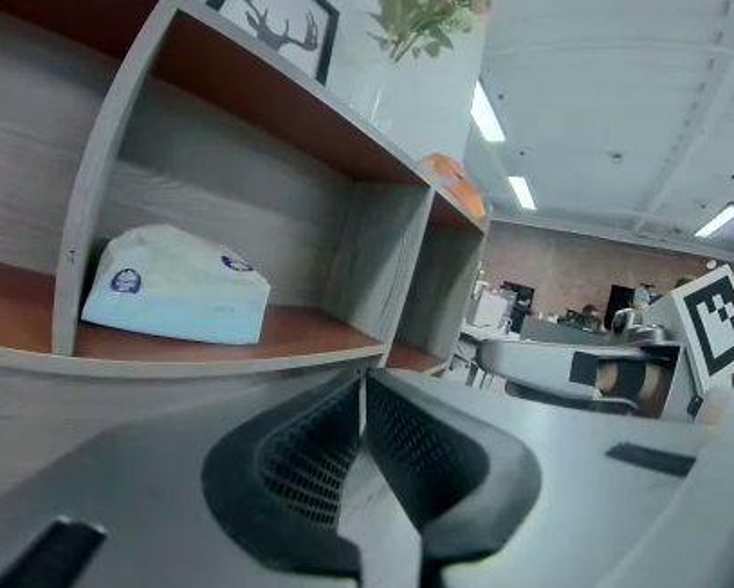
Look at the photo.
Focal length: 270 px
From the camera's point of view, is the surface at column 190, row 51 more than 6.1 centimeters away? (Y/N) Y
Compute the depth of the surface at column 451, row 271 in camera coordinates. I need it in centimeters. 55.1 centimeters
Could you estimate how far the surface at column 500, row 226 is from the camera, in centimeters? 450.4 centimeters
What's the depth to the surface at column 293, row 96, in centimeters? 16.8 centimeters
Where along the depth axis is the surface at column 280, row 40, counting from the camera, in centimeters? 19.9 centimeters
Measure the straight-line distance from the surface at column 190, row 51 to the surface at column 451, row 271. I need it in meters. 0.540 meters
